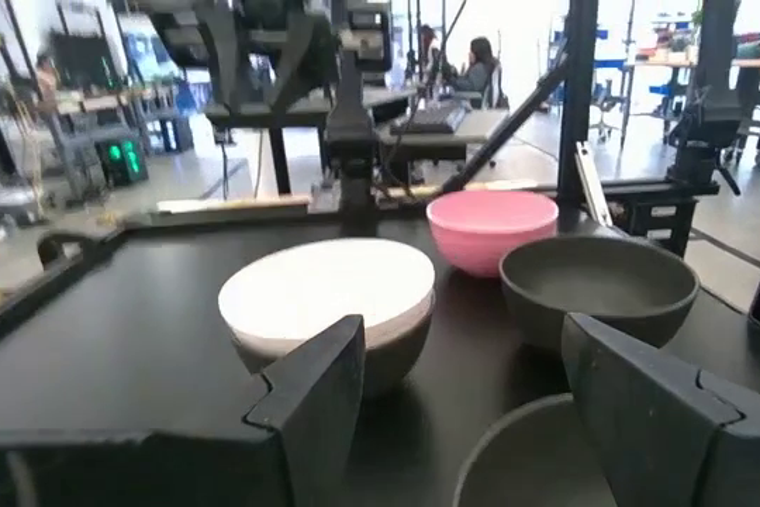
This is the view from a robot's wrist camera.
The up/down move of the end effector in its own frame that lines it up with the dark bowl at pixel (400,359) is 11.5 centimeters down.
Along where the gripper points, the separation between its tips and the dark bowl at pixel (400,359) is 17.0 centimeters.
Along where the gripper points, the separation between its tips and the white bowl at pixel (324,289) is 24.0 centimeters.
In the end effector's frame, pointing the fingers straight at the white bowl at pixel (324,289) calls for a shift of 9.2 centimeters left and 9.4 centimeters down.
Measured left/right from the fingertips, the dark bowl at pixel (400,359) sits 2.7 centimeters left.
